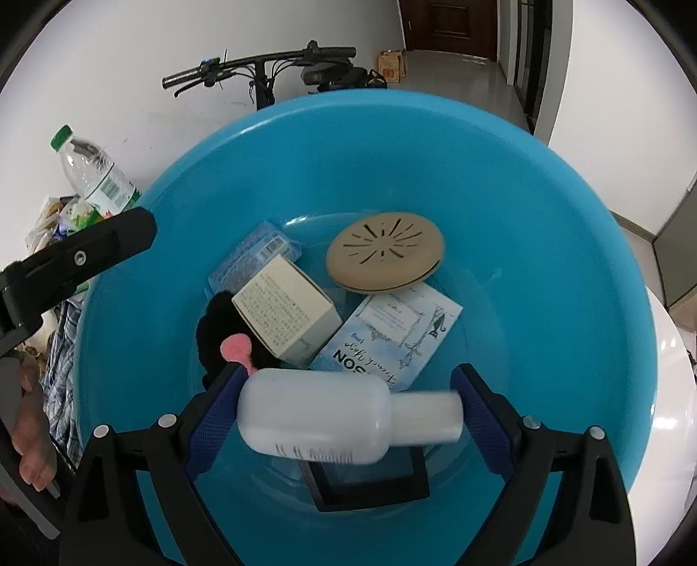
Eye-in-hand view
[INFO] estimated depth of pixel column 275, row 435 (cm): 8.4
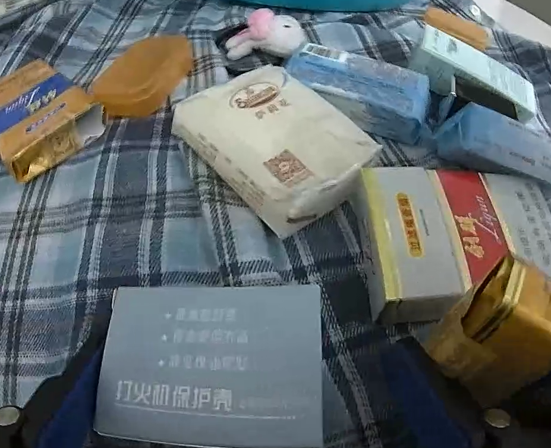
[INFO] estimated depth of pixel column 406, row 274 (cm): 11.1
